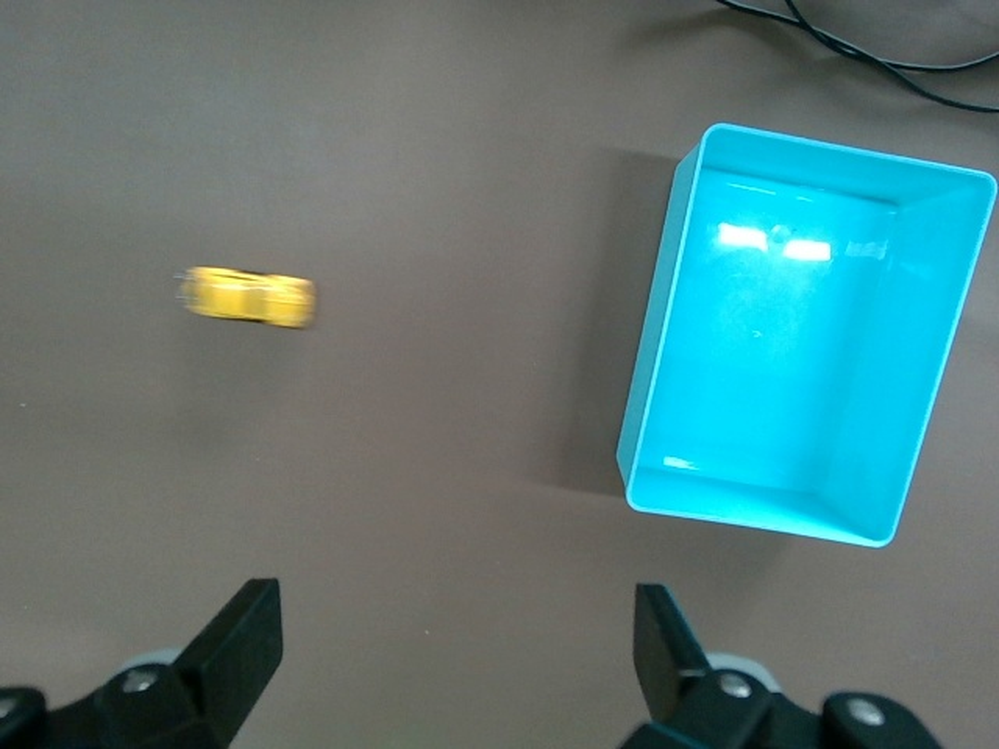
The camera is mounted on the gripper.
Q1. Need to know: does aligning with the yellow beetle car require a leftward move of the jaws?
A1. yes

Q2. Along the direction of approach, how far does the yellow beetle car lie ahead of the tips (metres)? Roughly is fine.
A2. 0.37 m

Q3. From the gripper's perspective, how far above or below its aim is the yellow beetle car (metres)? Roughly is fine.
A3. up 0.09 m

